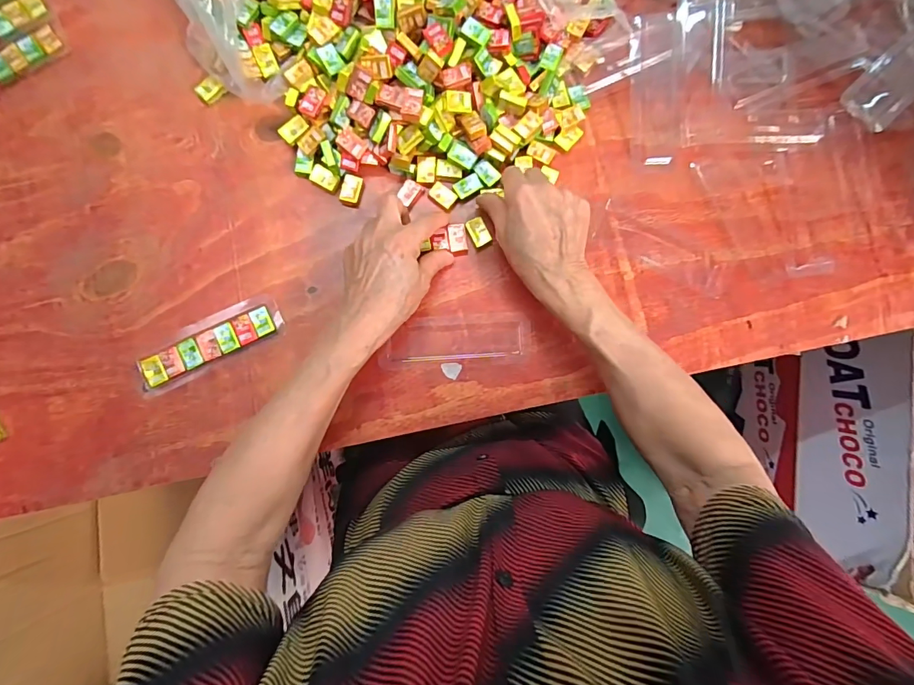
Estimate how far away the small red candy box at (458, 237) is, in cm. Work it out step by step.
Edges: (455, 223), (459, 254)
Real size ≈ 2.9 cm
Size in the image = sqrt((459 - 455)^2 + (254 - 223)^2) = 31 px
Focal length ≈ 440 px
Distance from the camera = focal length * real size / size in the image = 440 * 2.9 / 31 = 41.2 cm
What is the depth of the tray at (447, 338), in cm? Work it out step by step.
Edges: (387, 343), (530, 335)
Real size ≈ 13.2 cm
Size in the image = sqrt((530 - 387)^2 + (343 - 335)^2) = 143 px
Distance from the camera = focal length * real size / size in the image = 440 * 13.2 / 143 = 40.6 cm
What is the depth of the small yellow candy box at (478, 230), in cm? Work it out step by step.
Edges: (471, 218), (485, 246)
Real size ≈ 2.9 cm
Size in the image = sqrt((485 - 471)^2 + (246 - 218)^2) = 31 px
Distance from the camera = focal length * real size / size in the image = 440 * 2.9 / 31 = 41.2 cm
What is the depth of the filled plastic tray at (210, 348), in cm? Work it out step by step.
Edges: (140, 375), (277, 306)
Real size ≈ 13.9 cm
Size in the image = sqrt((277 - 140)^2 + (375 - 306)^2) = 153 px
Distance from the camera = focal length * real size / size in the image = 440 * 13.9 / 153 = 40.0 cm
